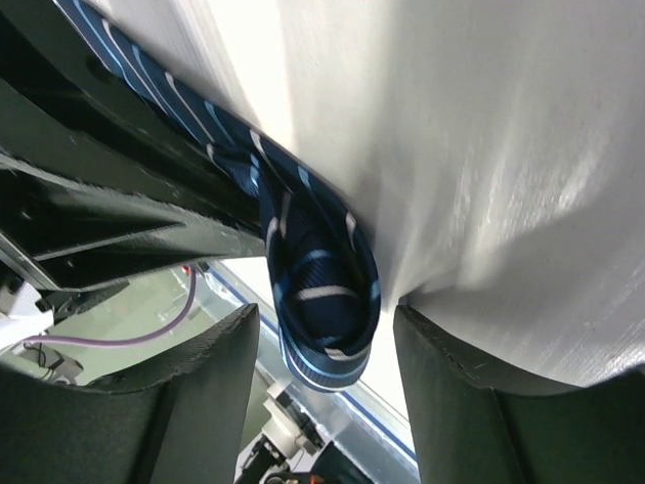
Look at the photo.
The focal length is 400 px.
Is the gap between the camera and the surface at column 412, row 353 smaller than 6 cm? no
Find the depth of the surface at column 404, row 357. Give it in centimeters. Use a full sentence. Seen from the camera, the surface at column 404, row 357 lies at a depth of 11.9 cm.
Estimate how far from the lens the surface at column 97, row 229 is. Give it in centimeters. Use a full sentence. The surface at column 97, row 229 lies at roughly 13.6 cm from the camera.
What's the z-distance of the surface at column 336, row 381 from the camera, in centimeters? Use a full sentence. In this image, the depth of the surface at column 336, row 381 is roughly 12.4 cm.
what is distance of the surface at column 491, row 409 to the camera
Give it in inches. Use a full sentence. The surface at column 491, row 409 sits 2.2 in from the camera.
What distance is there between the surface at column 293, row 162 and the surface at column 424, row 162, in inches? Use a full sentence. The distance separating the surface at column 293, row 162 and the surface at column 424, row 162 is roughly 2.0 in.
